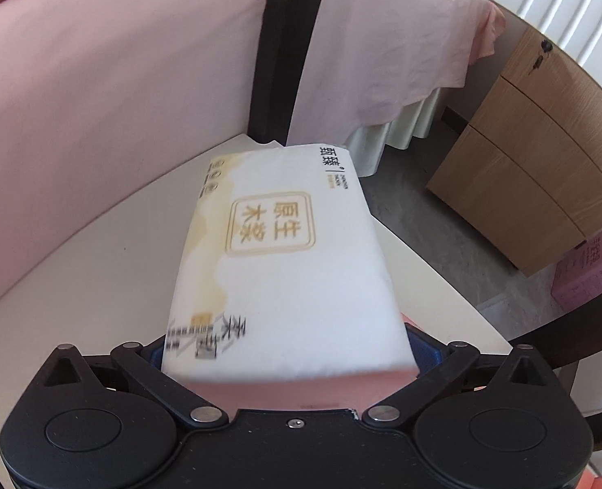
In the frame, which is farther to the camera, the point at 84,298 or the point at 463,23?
the point at 463,23

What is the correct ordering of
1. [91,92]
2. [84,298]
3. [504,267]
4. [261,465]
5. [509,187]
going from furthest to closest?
[504,267] → [509,187] → [84,298] → [91,92] → [261,465]

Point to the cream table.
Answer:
(90, 285)

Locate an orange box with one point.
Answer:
(253, 395)

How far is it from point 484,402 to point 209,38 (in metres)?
0.22

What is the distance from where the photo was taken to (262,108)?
23.0 cm

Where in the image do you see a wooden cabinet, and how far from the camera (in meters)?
(518, 175), 0.515 meters

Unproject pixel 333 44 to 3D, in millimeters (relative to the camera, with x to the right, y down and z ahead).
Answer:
(30, -183, 232)

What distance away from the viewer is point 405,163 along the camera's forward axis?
2.696 feet

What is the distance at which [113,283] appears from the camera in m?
0.17

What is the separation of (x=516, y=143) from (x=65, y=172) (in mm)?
686

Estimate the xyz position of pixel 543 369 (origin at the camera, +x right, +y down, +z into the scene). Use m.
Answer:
(0.068, 0.034, 0.059)

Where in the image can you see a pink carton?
(587, 273)

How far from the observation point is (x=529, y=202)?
53.0 centimetres

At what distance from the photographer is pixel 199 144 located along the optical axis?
0.730 feet

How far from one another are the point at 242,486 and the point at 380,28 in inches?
14.50

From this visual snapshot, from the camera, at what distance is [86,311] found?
0.16 m

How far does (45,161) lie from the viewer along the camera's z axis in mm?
121

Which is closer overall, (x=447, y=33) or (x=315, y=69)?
(x=315, y=69)

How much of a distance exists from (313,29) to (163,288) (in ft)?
0.73

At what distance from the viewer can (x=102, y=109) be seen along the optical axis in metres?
0.13
